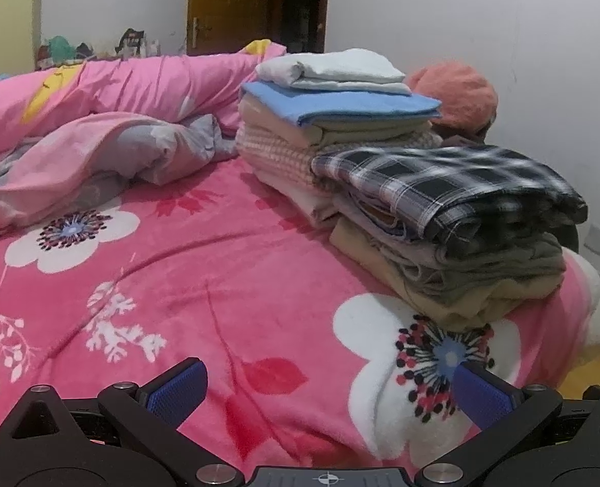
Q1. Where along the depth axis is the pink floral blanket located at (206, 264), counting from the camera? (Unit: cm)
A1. It's roughly 44.8cm from the lens.

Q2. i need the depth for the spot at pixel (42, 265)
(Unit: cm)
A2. Looks like 45.2cm.

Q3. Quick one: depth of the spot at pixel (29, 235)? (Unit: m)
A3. 0.523m, roughly.

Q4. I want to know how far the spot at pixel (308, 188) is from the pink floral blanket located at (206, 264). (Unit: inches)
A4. They're about 6.3in apart.

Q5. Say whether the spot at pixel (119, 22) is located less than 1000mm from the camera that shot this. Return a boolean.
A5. false

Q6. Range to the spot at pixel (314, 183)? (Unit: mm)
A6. Somewhere near 475mm.

